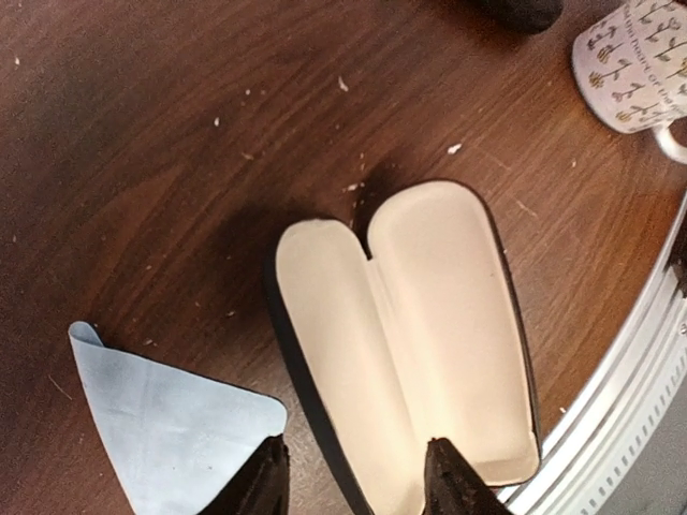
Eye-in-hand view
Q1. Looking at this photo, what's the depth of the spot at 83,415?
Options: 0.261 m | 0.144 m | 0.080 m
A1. 0.144 m

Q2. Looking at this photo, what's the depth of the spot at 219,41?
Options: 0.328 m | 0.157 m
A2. 0.157 m

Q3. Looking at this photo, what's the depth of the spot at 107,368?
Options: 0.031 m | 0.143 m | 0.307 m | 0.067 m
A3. 0.143 m

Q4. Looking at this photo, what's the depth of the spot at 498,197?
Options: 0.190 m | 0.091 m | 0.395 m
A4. 0.190 m

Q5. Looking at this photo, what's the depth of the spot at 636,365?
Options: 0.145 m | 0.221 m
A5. 0.221 m

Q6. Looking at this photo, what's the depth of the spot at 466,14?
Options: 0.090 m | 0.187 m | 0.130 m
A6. 0.187 m

